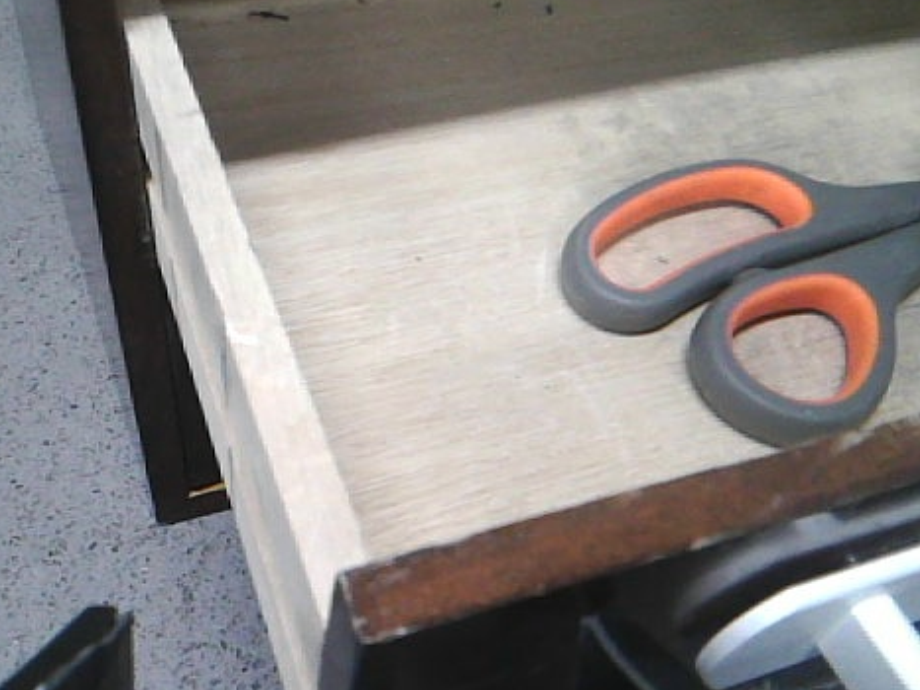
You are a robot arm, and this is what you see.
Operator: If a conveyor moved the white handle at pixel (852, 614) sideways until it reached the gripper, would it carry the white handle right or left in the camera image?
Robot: left
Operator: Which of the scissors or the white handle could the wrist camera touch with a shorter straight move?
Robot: the white handle
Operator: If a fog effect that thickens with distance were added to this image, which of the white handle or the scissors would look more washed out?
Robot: the scissors
